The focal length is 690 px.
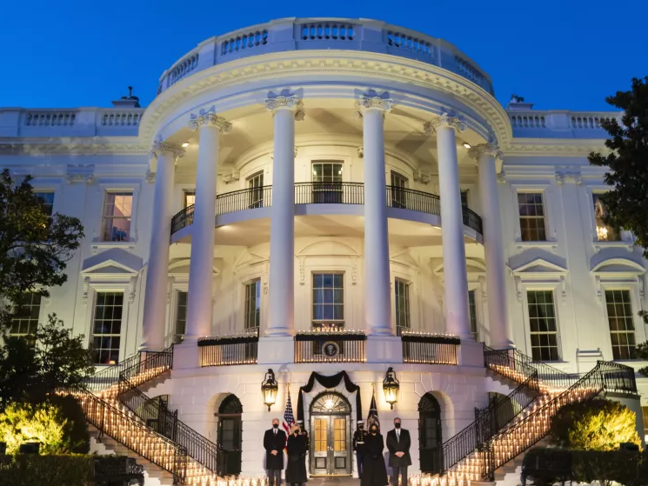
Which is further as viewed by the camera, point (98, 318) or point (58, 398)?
point (98, 318)

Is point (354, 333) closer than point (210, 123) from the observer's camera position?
Yes

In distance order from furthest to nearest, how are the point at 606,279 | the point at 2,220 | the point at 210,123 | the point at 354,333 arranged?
the point at 606,279 > the point at 210,123 > the point at 354,333 > the point at 2,220

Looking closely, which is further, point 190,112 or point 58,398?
point 190,112

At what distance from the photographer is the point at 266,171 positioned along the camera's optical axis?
79.8ft

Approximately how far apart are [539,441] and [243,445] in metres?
7.38

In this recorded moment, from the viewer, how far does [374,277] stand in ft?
63.6

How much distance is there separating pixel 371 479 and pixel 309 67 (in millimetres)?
12403

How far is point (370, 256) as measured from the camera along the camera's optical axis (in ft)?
64.4

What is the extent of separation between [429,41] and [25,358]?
15.3 metres

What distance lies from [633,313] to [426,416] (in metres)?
10.8

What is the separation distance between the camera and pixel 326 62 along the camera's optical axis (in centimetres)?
2068

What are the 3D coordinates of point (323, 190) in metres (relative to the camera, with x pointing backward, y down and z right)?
(-22.34, -1.69, -0.03)

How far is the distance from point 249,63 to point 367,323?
8.61 meters

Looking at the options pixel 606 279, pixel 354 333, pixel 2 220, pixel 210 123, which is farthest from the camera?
pixel 606 279

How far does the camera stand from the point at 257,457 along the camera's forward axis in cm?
1749

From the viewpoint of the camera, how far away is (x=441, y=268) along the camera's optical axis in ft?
84.0

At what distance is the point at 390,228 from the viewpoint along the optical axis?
22482 millimetres

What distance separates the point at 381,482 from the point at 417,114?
12.1 meters

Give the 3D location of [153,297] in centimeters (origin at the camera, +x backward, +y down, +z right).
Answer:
(-2243, 177, -551)

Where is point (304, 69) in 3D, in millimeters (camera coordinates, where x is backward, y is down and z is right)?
(-20850, -5230, -575)

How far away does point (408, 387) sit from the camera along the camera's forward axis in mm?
18245

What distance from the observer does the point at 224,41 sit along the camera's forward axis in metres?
22.2
